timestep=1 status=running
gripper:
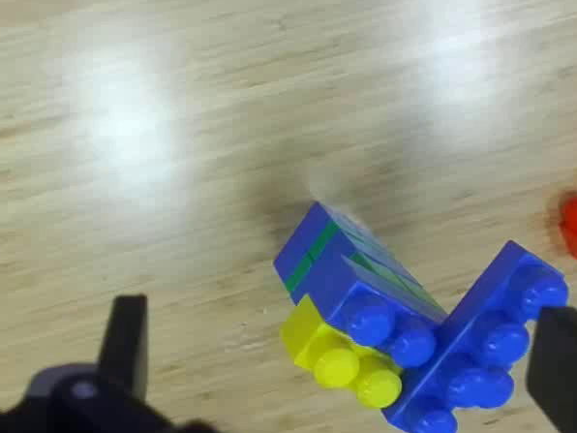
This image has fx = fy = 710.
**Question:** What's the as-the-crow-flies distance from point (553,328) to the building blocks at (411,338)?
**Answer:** 25.3 cm

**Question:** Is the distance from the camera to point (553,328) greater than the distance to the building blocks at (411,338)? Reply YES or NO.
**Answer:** NO

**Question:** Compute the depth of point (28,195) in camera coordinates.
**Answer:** 50.8 cm

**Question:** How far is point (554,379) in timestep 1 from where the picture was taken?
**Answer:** 15.7 cm

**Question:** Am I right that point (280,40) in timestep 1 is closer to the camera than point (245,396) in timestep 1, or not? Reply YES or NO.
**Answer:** YES

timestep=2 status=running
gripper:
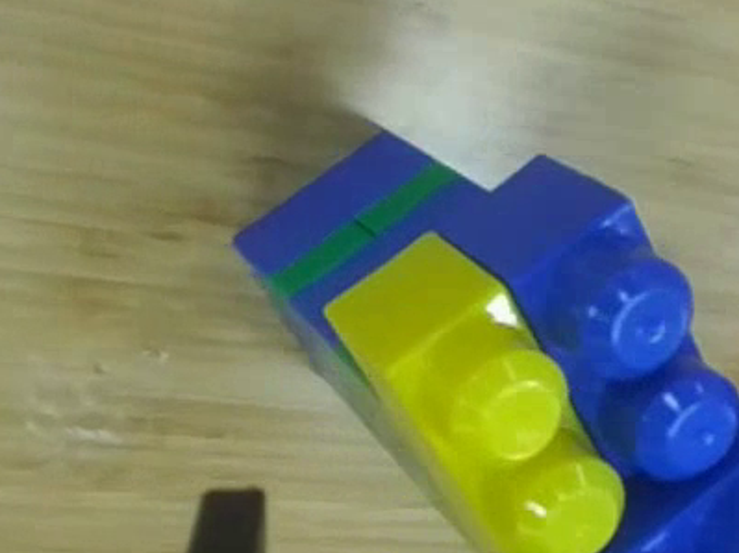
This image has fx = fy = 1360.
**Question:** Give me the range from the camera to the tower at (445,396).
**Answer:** 27.1 cm

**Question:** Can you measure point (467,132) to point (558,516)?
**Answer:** 20.5 cm

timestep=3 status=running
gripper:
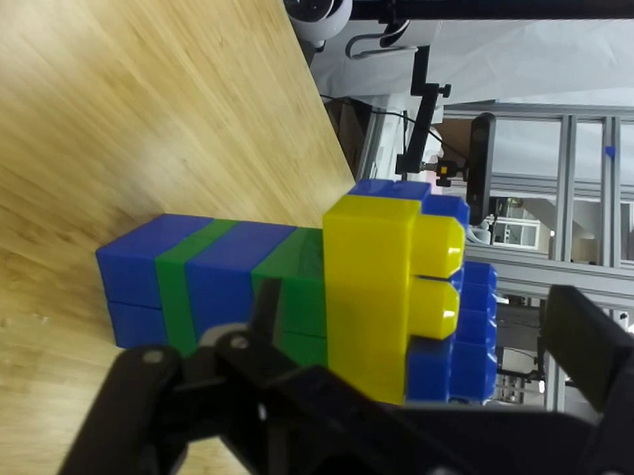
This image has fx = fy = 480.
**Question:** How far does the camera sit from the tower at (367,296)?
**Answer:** 21.0 cm

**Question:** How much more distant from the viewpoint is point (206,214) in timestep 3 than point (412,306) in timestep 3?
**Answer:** 14.7 cm

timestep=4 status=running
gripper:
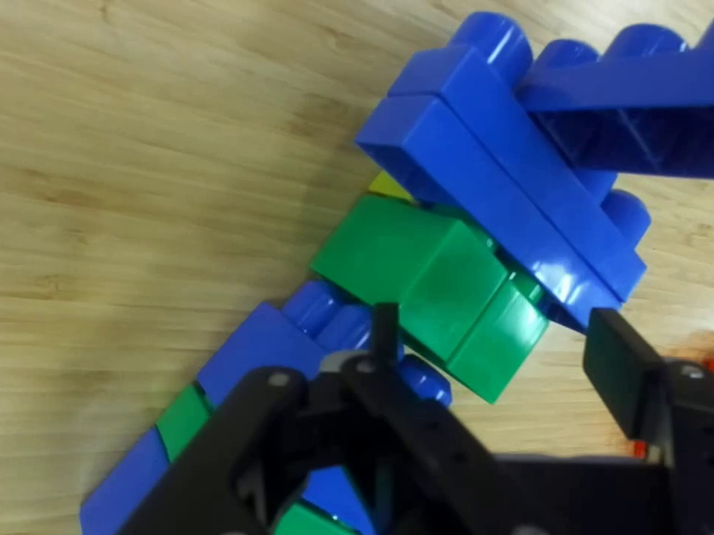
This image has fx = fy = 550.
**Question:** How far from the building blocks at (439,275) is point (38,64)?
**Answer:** 12.8 cm

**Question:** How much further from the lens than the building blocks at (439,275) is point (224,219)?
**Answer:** 2.9 cm

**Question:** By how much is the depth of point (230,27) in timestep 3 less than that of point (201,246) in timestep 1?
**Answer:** 19.6 cm

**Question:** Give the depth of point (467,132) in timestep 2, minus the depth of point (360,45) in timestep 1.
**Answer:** -7.8 cm

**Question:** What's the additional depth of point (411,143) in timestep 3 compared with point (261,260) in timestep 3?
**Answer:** 60.3 cm

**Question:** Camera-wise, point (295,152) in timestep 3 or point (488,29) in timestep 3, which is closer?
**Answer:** point (295,152) in timestep 3

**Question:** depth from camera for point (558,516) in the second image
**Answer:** 27.6 cm

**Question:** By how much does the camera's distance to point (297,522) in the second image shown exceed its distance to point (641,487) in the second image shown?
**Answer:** 17.3 cm

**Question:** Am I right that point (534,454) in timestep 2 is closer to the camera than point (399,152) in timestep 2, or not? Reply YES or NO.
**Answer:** YES

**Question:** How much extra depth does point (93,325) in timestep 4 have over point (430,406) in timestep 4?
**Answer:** 8.3 cm

